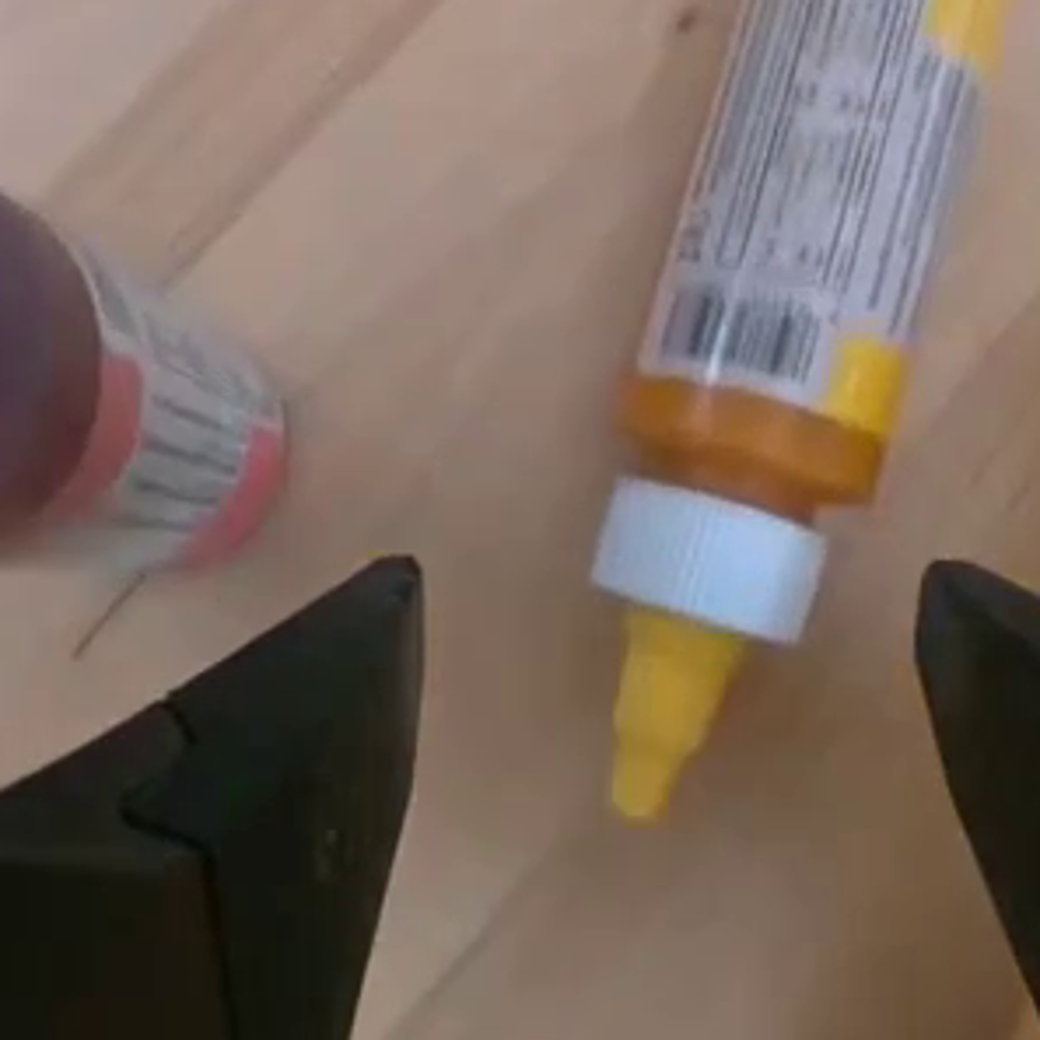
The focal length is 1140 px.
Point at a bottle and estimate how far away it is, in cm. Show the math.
Location: (842, 134)
Opposite edges: (657, 303), (903, 374)
Size in pixels = sqrt((903 - 657)^2 + (374 - 303)^2) = 256 px
Actual size ≈ 3.0 cm
Distance from the camera = focal length * actual size / size in pixels = 1140 * 3.0 / 256 = 13.4 cm
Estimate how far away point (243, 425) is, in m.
0.140
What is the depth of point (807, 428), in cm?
13.0
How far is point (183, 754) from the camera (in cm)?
6.9
